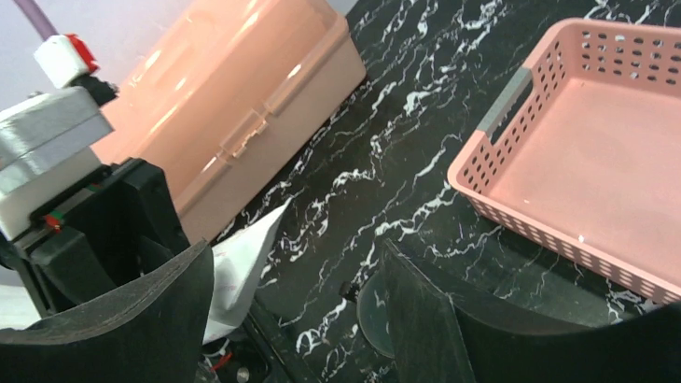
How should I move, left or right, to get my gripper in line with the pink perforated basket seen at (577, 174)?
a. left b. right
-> b. right
